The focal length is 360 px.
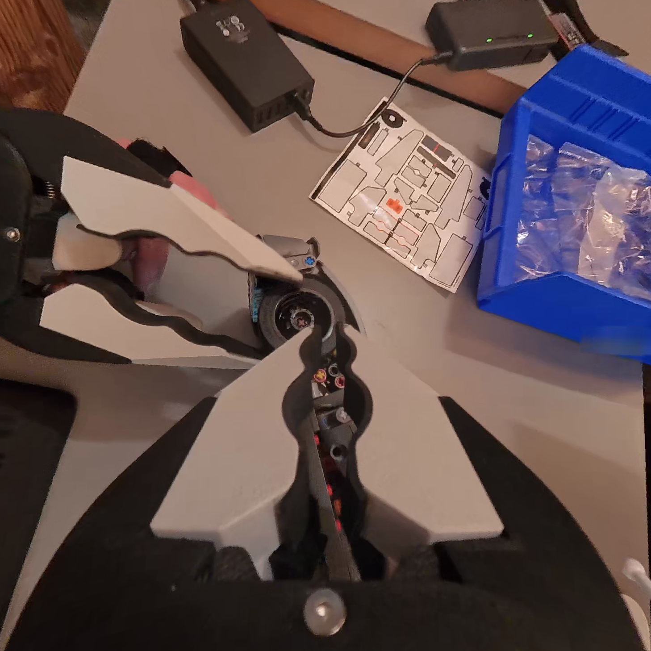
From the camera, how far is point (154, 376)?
26.9 centimetres

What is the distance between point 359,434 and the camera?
0.281 feet

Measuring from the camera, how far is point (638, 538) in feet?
1.008

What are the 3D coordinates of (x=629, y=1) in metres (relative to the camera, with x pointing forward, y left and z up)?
(0.483, -0.372, 0.387)

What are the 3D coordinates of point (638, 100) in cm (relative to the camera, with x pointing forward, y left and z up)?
(33.8, -27.7, 19.2)

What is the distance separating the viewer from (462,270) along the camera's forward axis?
34.9 centimetres

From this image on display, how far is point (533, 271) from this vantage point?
350mm

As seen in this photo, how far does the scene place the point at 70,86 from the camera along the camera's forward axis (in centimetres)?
51.6

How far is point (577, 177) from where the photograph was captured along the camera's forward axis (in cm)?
37.3

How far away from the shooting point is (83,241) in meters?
0.173

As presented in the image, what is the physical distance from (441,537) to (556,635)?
0.019 m

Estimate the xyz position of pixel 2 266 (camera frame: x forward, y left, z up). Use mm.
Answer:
(152, 131, 22)

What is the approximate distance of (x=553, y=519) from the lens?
0.202ft

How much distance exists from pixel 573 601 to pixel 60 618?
0.076 meters

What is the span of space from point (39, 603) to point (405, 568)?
56 mm

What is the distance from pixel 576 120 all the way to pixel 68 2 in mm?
1422

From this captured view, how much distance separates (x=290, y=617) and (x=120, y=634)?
22 mm

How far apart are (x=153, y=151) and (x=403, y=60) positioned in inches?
12.35
